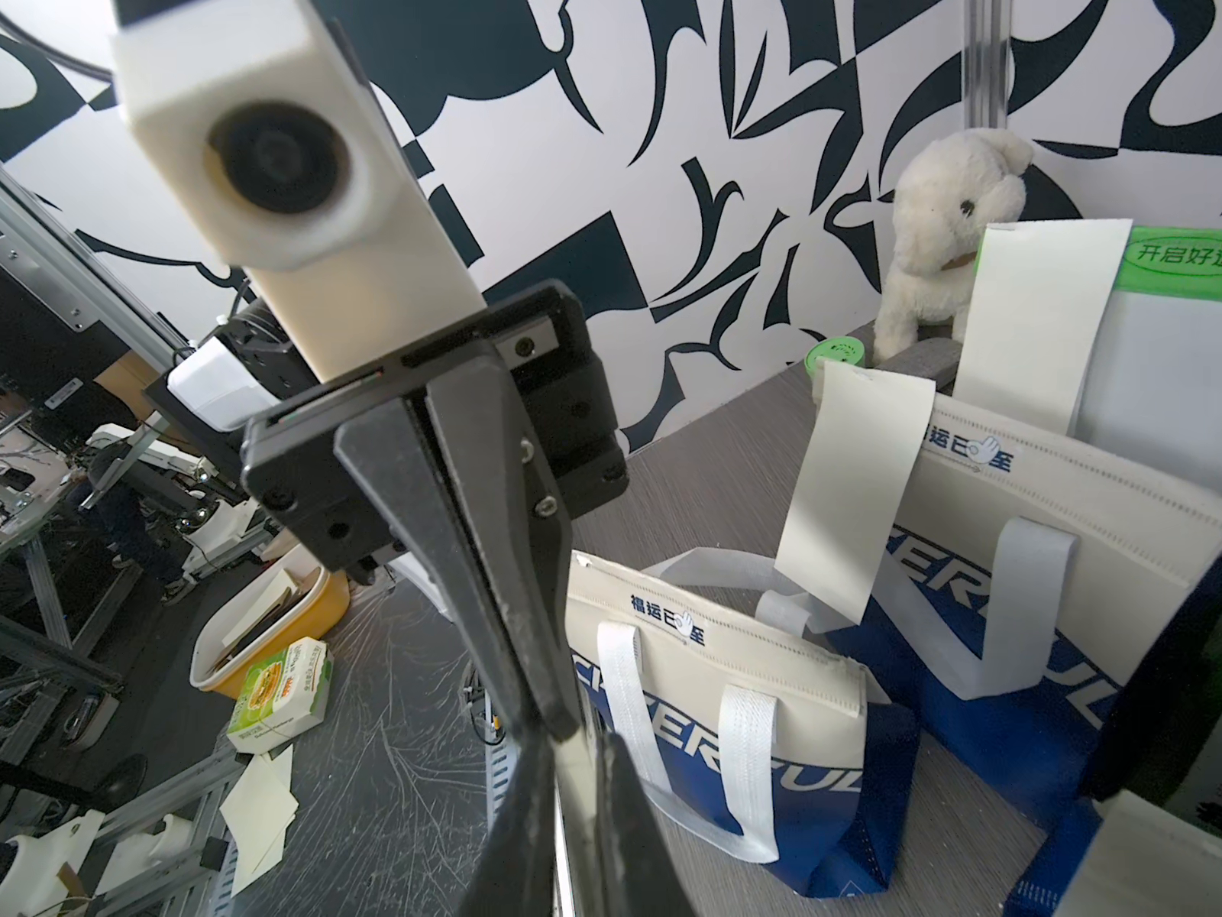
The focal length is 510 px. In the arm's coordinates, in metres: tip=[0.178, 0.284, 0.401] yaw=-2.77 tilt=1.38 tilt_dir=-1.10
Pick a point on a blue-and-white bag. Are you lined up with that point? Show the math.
Blue-and-white bag: at (1058, 541)
Going straight down, the gripper lands at: (593, 755)
Gap right in the image: about 0.157 m
Gap up in the image: about 0.120 m
Image right, in the arm's axes = (cos(yaw), sin(yaw)) = (cos(-2.77), sin(-2.77)) = (-0.932, -0.363)
Image up, in the arm's axes = (-sin(yaw), cos(yaw)) = (0.363, -0.932)
Move = gap right * image right + gap up * image up = 0.157 * (-0.932, -0.363) + 0.120 * (0.363, -0.932) = (-0.103, -0.169) m
Target = tip + move = (0.178, 0.284) + (-0.103, -0.169) = (0.075, 0.115) m
Distance to move = sqrt((-0.103)^2 + (-0.169)^2) = 0.198 m
Lined up (within 0.02 m)? 0.198 >= 0.02, so no
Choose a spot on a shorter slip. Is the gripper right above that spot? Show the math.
Shorter slip: at (853, 491)
Going straight down, the gripper lands at: (593, 755)
Gap right in the image: about 0.094 m
Gap up in the image: about 0.192 m
Image right, in the arm's axes = (cos(yaw), sin(yaw)) = (cos(-2.77), sin(-2.77)) = (-0.932, -0.363)
Image up, in the arm's axes = (-sin(yaw), cos(yaw)) = (0.363, -0.932)
Move = gap right * image right + gap up * image up = 0.094 * (-0.932, -0.363) + 0.192 * (0.363, -0.932) = (-0.018, -0.213) m
Target = tip + move = (0.178, 0.284) + (-0.018, -0.213) = (0.160, 0.071) m
Distance to move = sqrt((-0.018)^2 + (-0.213)^2) = 0.214 m
Lined up (within 0.02 m)? 0.214 >= 0.02, so no
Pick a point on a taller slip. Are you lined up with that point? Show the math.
Taller slip: at (1036, 326)
Going straight down, the gripper lands at: (593, 755)
Gap right in the image: about 0.233 m
Gap up in the image: about 0.265 m
Image right, in the arm's axes = (cos(yaw), sin(yaw)) = (cos(-2.77), sin(-2.77)) = (-0.932, -0.363)
Image up, in the arm's axes = (-sin(yaw), cos(yaw)) = (0.363, -0.932)
Move = gap right * image right + gap up * image up = 0.233 * (-0.932, -0.363) + 0.265 * (0.363, -0.932) = (-0.121, -0.332) m
Target = tip + move = (0.178, 0.284) + (-0.121, -0.332) = (0.057, -0.048) m
Distance to move = sqrt((-0.121)^2 + (-0.332)^2) = 0.353 m
Lined up (within 0.02 m)? 0.353 >= 0.02, so no
